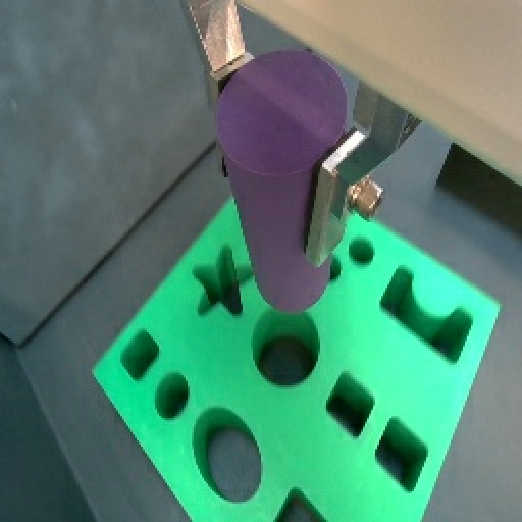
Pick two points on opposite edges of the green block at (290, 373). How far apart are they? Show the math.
Real size ~ 24.5 cm
Endpoints: (136, 316), (451, 433)
Size in the image = sqrt((451 - 136)**2 + (433 - 316)**2) = 336 px
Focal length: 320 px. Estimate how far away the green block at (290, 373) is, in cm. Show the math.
Distance = focal length * real size / size in the image = 320 * 24.5 / 336 = 23.3 cm
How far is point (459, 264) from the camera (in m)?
0.316
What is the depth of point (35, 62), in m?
0.317
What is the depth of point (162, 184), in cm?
39.0
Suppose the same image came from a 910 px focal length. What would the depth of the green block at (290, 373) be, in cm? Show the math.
Distance = focal length * real size / size in the image = 910 * 24.5 / 336 = 66.4 cm
